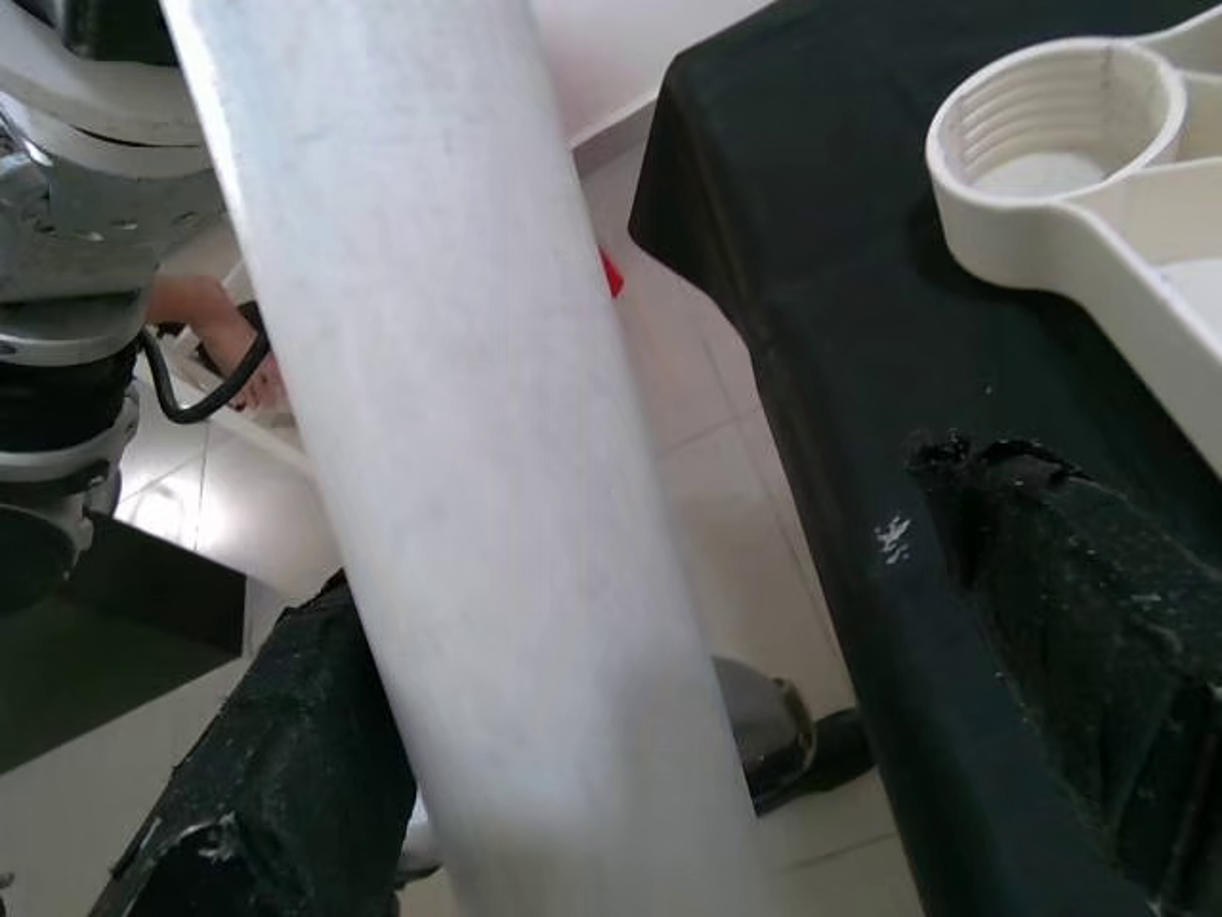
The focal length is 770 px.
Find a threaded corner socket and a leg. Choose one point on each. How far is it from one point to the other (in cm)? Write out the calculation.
Threaded corner socket: pixel (1060, 125), depth ~ 27.6 cm
Leg: pixel (480, 480), depth ~ 6.3 cm
Offset across the image ~ 20.8 cm
Depth offset = 27.6 - 6.3 = 21.3 cm
Straight-line distance = sqrt(offset across the image**2 + depth offset**2) = sqrt(20.8**2 + 21.3**2) = 29.8 cm
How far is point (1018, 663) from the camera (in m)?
0.082
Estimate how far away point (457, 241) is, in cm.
6.3
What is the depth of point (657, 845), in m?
0.067
